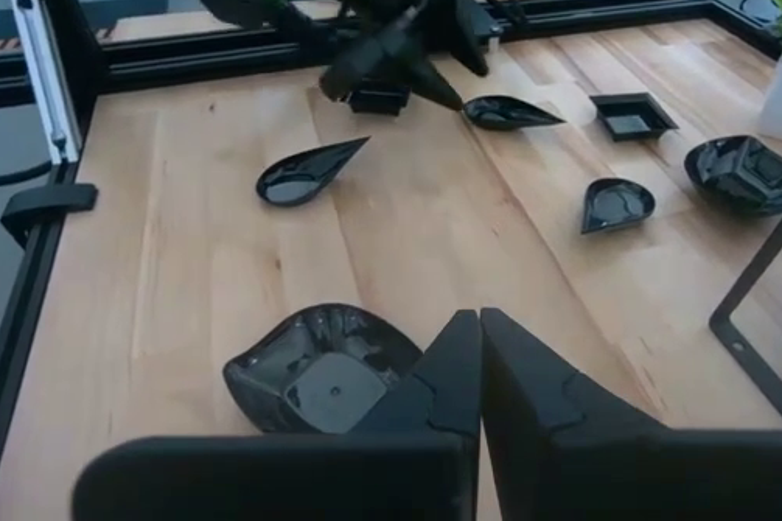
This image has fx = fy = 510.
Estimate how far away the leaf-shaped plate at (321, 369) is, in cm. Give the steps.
Physical size ≈ 8.5 cm
Edges: (253, 422), (387, 322)
Apparent size = √((387 - 253)² + (422 - 322)²) = 167 px
Distance = focal length · physical size / apparent size = 510 · 8.5 / 167 = 26.0 cm
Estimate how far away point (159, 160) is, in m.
0.421
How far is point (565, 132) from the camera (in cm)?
46.0
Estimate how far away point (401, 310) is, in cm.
32.2
